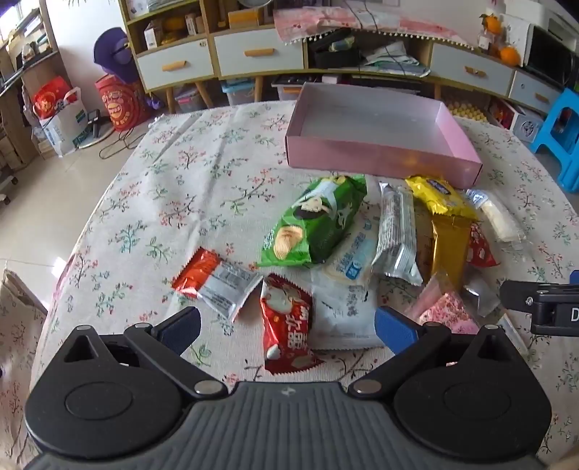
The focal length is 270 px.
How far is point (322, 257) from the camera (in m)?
0.206
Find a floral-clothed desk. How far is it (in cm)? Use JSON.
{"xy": [174, 188], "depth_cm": 32.4}
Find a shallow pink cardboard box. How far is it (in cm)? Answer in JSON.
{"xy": [380, 157], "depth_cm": 28.9}
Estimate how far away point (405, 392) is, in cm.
5.5
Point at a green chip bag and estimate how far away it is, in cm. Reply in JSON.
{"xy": [318, 221], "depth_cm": 21.0}
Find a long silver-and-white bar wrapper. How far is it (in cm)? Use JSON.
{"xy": [396, 231], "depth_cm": 20.5}
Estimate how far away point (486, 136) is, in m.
0.379
